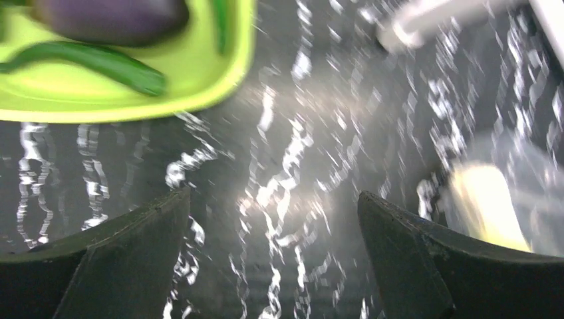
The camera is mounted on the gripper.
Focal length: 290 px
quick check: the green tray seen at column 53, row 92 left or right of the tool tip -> left
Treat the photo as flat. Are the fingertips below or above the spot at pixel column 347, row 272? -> above
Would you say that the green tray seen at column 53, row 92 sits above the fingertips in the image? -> yes
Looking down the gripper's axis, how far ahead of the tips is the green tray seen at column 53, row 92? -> 6.4 in
